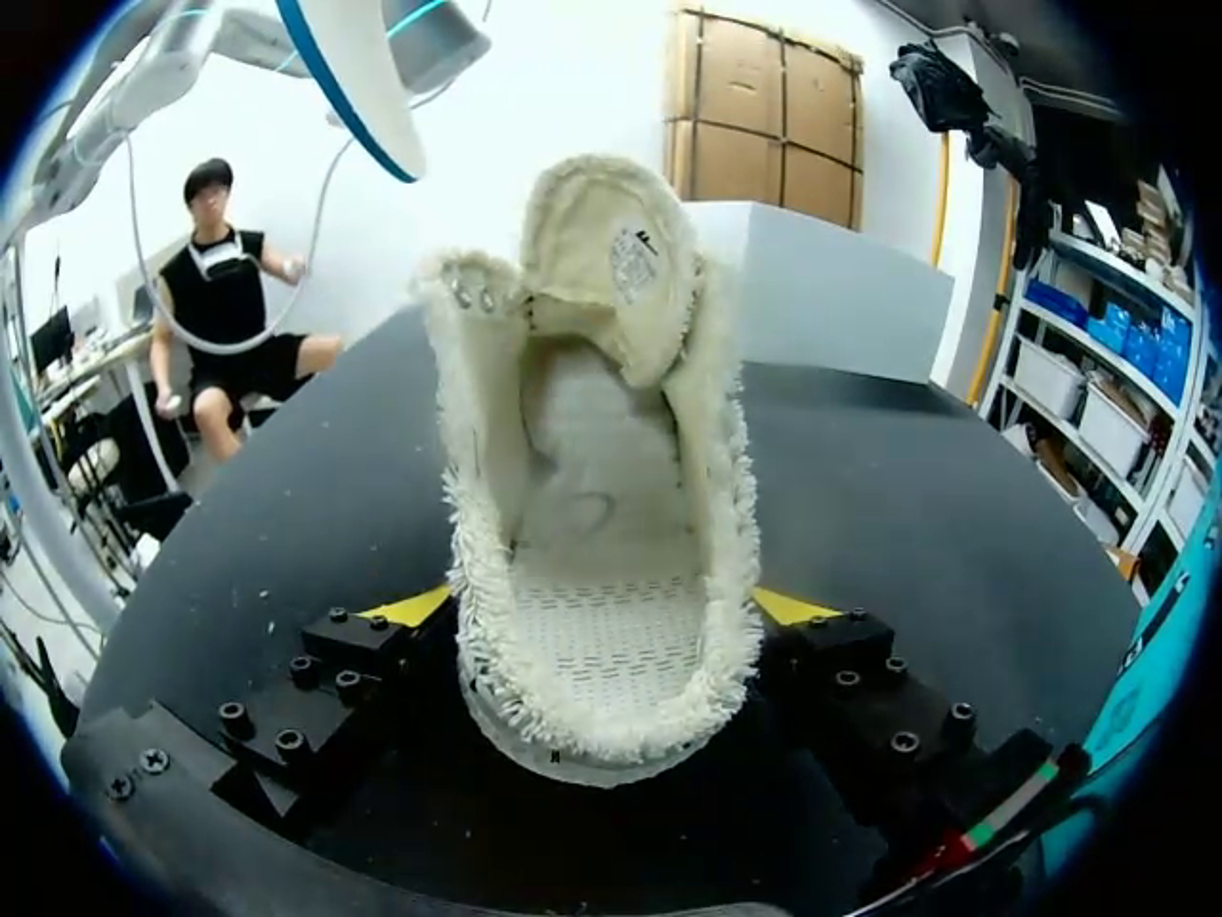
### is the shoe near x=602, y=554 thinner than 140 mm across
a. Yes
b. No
a

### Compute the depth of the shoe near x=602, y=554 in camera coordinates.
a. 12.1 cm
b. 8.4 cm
a

